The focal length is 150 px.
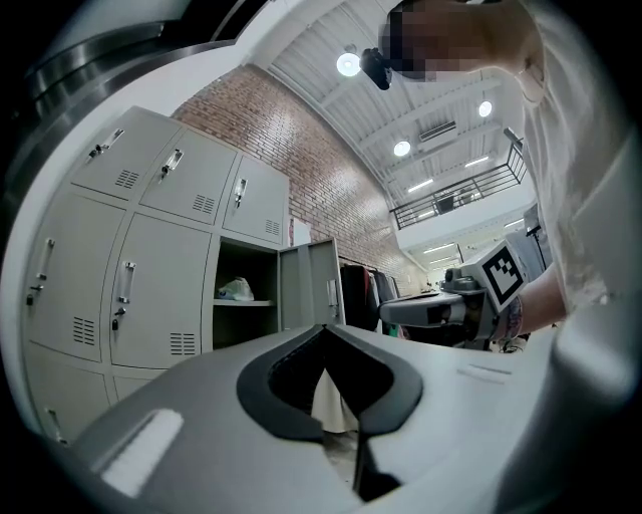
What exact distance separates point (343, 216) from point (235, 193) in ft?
5.710

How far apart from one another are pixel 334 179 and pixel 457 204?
3982 mm

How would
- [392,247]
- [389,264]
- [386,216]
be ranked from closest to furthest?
1. [389,264]
2. [392,247]
3. [386,216]

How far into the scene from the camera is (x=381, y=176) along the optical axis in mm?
4841

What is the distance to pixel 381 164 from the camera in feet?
14.767

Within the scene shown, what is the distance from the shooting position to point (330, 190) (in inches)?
80.77

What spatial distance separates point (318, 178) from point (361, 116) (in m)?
3.070

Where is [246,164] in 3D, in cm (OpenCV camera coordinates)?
(-35.5, -43.0, 60.9)

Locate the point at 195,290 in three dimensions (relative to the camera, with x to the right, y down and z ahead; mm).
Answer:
(-366, 103, 358)

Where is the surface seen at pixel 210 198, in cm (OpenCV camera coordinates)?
(-40.1, -20.5, 45.5)

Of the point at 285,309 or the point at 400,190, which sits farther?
the point at 400,190

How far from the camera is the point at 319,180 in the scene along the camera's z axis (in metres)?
1.901

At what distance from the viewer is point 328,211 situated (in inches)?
72.67

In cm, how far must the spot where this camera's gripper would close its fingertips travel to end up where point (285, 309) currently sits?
50.1

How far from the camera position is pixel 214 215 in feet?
1.500

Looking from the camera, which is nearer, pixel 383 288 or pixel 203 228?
pixel 203 228

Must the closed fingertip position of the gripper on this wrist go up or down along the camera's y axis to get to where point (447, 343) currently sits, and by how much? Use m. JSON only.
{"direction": "down", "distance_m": 0.066}

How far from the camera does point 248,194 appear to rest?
587mm

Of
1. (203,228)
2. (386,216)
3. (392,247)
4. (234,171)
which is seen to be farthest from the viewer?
(386,216)

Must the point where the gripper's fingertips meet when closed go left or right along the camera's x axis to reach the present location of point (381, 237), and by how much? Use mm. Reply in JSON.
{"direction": "right", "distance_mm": 1359}

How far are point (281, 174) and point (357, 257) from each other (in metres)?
1.607

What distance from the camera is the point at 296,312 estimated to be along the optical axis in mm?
536

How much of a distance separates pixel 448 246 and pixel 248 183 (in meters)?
5.590

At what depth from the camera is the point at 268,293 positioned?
640 millimetres

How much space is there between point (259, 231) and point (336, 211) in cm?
157.1

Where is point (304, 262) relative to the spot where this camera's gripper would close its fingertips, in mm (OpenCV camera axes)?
(-73, -25, 460)

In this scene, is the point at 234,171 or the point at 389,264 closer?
the point at 234,171
